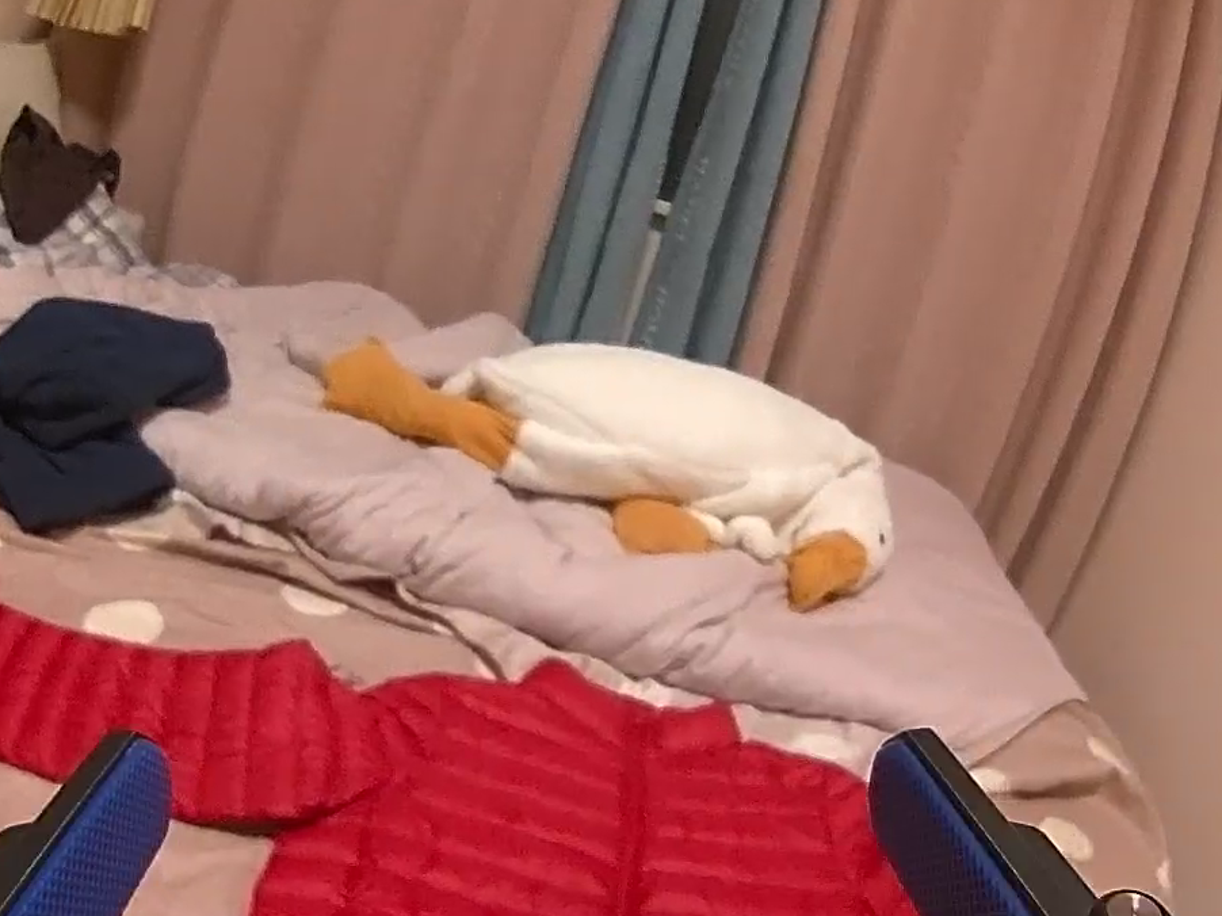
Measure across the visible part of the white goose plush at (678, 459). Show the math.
Physical span ≈ 75.0 cm
Opposite edges: (359, 346), (890, 534)
Span in the image = √((890 - 359)² + (534 - 346)²) = 563 px
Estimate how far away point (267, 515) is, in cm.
86.8
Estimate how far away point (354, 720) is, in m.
0.58
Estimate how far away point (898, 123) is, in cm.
134.0
